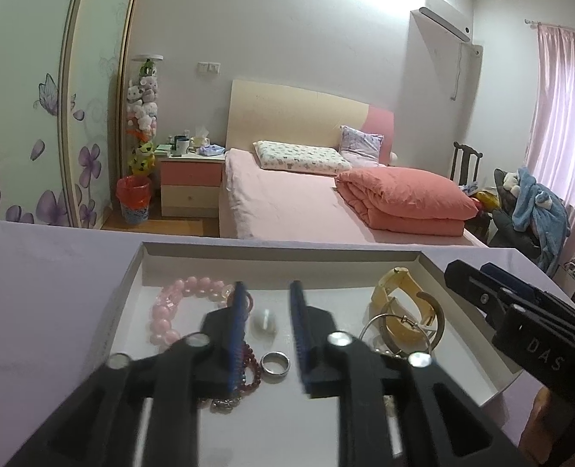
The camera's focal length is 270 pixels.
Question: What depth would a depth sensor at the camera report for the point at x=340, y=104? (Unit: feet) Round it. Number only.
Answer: 7

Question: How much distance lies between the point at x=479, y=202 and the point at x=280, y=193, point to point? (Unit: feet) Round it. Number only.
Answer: 6

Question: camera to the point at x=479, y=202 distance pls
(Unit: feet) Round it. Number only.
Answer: 6

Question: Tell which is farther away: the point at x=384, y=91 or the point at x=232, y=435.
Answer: point at x=384, y=91

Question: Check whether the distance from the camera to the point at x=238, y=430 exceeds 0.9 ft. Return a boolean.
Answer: False

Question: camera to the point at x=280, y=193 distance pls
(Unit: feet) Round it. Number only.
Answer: 4

